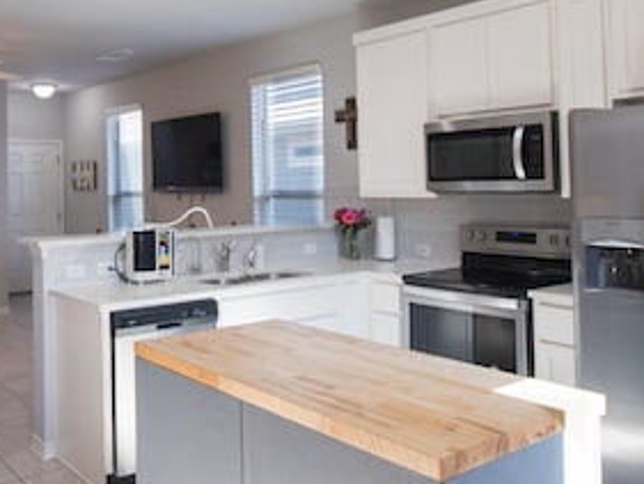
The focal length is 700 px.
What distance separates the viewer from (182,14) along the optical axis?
4.84 m

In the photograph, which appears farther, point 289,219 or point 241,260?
point 289,219

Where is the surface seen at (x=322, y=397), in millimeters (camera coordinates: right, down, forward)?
(-12, 347, 1652)

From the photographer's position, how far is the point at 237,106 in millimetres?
6093

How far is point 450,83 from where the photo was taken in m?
4.09

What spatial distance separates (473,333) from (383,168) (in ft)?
4.11

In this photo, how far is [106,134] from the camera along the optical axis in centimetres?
795

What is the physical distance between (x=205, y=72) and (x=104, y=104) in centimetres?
216

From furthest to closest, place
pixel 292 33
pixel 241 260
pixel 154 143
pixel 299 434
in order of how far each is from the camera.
pixel 154 143 → pixel 292 33 → pixel 241 260 → pixel 299 434

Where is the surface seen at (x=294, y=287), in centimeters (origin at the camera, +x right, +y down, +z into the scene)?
(-17, 24, 389)

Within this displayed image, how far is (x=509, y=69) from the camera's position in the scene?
3832mm

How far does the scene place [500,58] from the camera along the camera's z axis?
387cm

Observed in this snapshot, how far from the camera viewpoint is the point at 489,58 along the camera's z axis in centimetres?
391

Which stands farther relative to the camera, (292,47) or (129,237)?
(292,47)

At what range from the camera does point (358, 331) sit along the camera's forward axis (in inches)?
167

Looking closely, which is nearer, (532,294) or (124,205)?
(532,294)

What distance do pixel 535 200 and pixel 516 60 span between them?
0.82 metres

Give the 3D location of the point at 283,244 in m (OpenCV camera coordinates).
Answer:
(-0.28, 0.01, 4.61)

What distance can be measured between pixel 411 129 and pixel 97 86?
508 cm

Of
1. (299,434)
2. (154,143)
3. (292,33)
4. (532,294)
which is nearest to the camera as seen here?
(299,434)

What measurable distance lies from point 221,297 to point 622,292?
176cm

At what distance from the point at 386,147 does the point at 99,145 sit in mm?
4803

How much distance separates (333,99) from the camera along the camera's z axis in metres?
5.30
